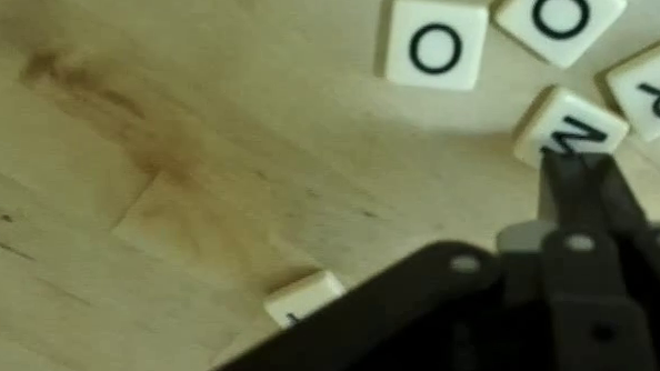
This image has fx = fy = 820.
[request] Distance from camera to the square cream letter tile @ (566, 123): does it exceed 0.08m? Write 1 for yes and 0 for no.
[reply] 1
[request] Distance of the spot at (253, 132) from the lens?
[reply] 0.18m
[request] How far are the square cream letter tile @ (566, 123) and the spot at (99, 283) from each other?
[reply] 0.12m
